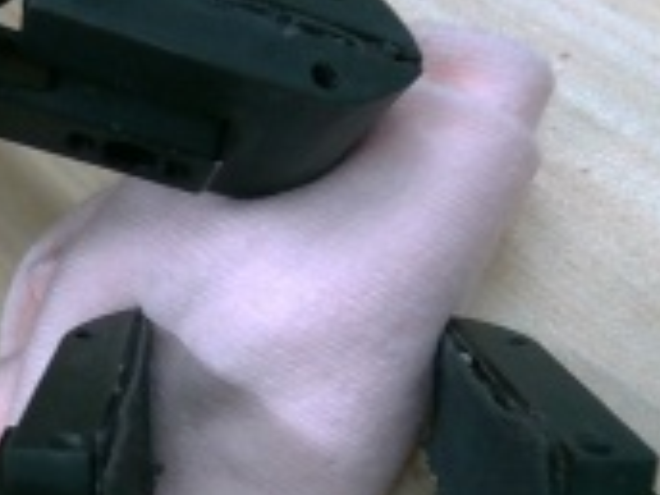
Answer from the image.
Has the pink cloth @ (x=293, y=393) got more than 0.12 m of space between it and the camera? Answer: No
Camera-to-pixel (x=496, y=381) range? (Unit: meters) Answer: 0.081
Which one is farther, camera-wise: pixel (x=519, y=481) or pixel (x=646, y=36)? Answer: pixel (x=646, y=36)
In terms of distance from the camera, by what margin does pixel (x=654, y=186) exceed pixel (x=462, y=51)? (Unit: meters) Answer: 0.028
